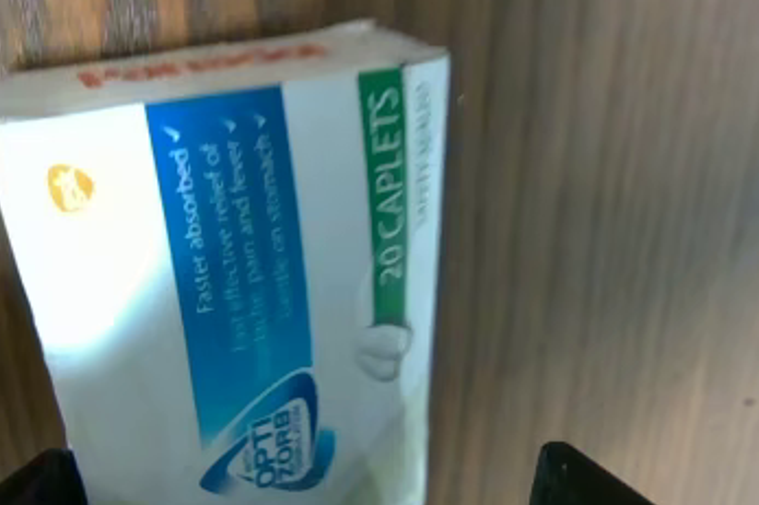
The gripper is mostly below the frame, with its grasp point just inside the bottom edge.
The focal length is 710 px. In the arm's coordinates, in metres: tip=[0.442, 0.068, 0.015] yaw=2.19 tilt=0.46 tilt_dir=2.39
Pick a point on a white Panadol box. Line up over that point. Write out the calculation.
White Panadol box: pixel (281, 482)
Where the gripper would land: (286, 481)
Offset right in the picture ~ -0.002 m
Offset up in the picture ~ 0.004 m
Picture right, in the arm's axes = (cos(yaw), sin(yaw)) = (cos(2.19), sin(2.19)) = (-0.580, 0.814)
Picture up, in the arm's axes = (-sin(yaw), cos(yaw)) = (-0.814, -0.580)
Move = offset right * picture right + offset up * picture up = -0.002 * (-0.580, 0.814) + 0.004 * (-0.814, -0.580) = (-0.002, -0.004) m
Goal = tip + move = (0.442, 0.068) + (-0.002, -0.004) = (0.440, 0.064) m
Distance to move = sqrt((-0.002)**2 + (-0.004)**2) = 0.004 m
Lined up before moving (within 0.02 m)? 0.004 < 0.02, so yes
